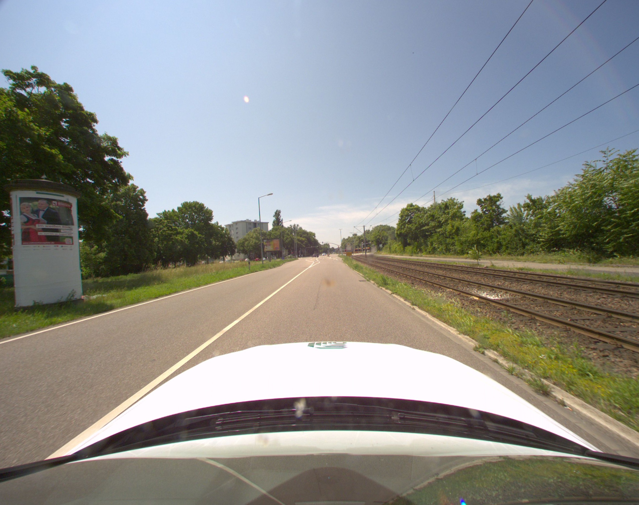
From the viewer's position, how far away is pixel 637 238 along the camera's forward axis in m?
14.0

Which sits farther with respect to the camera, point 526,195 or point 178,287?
point 526,195

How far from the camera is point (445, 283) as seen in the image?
10663 millimetres

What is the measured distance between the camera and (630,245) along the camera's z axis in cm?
1388

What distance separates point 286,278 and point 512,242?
21829 millimetres

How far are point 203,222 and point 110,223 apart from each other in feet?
217

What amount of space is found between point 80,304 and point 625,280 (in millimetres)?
18639

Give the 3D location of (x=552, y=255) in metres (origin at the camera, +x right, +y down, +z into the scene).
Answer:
(17.78, 0.30, 18.63)

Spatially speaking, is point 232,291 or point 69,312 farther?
point 232,291

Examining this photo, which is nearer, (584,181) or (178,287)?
(178,287)

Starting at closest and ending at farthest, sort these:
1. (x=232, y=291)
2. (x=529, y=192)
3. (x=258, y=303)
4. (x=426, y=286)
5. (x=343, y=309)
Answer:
1. (x=343, y=309)
2. (x=258, y=303)
3. (x=426, y=286)
4. (x=232, y=291)
5. (x=529, y=192)

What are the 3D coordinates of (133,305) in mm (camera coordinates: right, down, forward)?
(-6452, 1824, 8115)

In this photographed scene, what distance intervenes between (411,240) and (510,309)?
49539mm

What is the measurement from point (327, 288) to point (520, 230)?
70.2 feet

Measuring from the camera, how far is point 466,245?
3106 centimetres

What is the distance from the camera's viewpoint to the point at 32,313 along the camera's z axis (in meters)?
6.79

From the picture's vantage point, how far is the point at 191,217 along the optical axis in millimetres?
76827

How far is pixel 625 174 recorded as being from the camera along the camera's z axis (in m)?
13.7

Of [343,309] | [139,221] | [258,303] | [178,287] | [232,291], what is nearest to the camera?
[343,309]

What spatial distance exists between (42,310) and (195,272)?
43.4 ft

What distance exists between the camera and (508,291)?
7.82 metres

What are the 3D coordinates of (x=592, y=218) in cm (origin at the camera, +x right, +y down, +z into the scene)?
(1692, -201, 1508)

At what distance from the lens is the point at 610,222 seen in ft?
47.3
